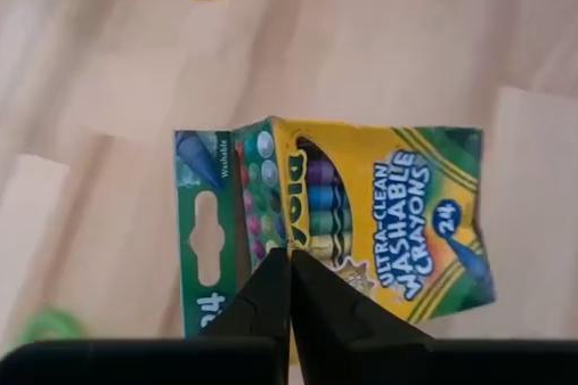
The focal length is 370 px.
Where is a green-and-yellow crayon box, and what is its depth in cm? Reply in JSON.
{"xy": [358, 195], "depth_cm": 11.3}
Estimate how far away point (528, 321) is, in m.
0.169
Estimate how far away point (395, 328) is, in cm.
6.2
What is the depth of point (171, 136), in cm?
22.4
